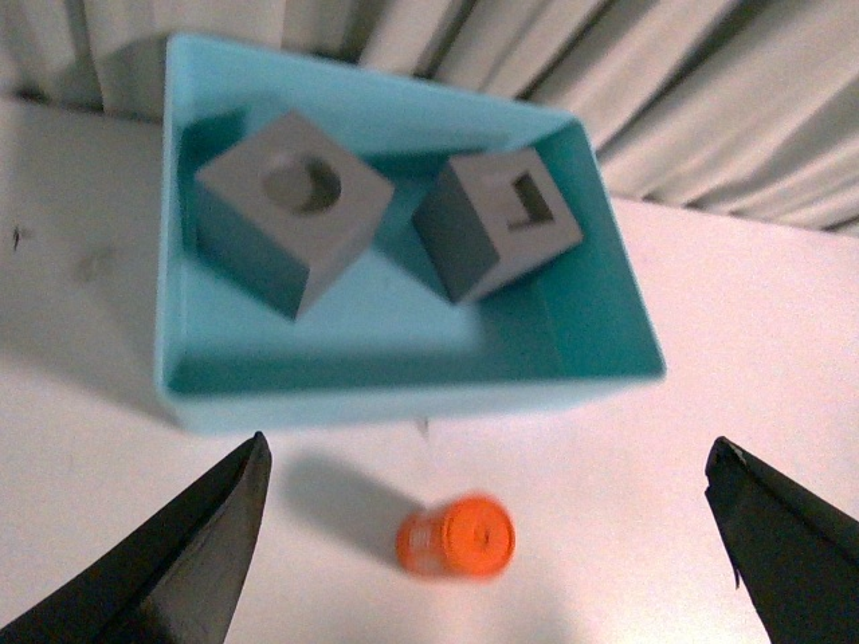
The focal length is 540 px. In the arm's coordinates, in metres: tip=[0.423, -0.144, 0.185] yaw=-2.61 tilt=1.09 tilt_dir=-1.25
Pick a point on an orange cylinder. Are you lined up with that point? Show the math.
Orange cylinder: at (463, 537)
Going straight down, the gripper lands at: (266, 572)
Gap right in the picture ≈ 0.088 m
Gap up in the picture ≈ 0.014 m
Picture right, in the arm's axes = (cos(yaw), sin(yaw)) = (cos(-2.61), sin(-2.61)) = (-0.862, -0.507)
Picture up, in the arm's axes = (-sin(yaw), cos(yaw)) = (0.507, -0.862)
Move = gap right × picture right + gap up × picture up = 0.088 × (-0.862, -0.507) + 0.014 × (0.507, -0.862) = (-0.069, -0.057) m
Target = tip + move = (0.423, -0.144) + (-0.069, -0.057) = (0.354, -0.201) m
Distance to move = √((-0.069)² + (-0.057)²) = 0.089 m
Lined up (within 0.02 m)? 0.089 ≥ 0.02, so no
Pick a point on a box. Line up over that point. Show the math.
Box: at (222, 336)
Going straight down, the gripper lands at: (266, 572)
Gap right in the picture ≈ -0.054 m
Gap up in the picture ≈ 0.141 m
Picture right, in the arm's axes = (cos(yaw), sin(yaw)) = (cos(-2.61), sin(-2.61)) = (-0.862, -0.507)
Picture up, in the arm's axes = (-sin(yaw), cos(yaw)) = (0.507, -0.862)
Move = gap right × picture right + gap up × picture up = -0.054 × (-0.862, -0.507) + 0.141 × (0.507, -0.862) = (0.118, -0.094) m
Target = tip + move = (0.423, -0.144) + (0.118, -0.094) = (0.541, -0.238) m
Distance to move = √(0.118² + (-0.094)²) = 0.151 m
Lined up before the move (within 0.02 m)? 0.151 ≥ 0.02, so no
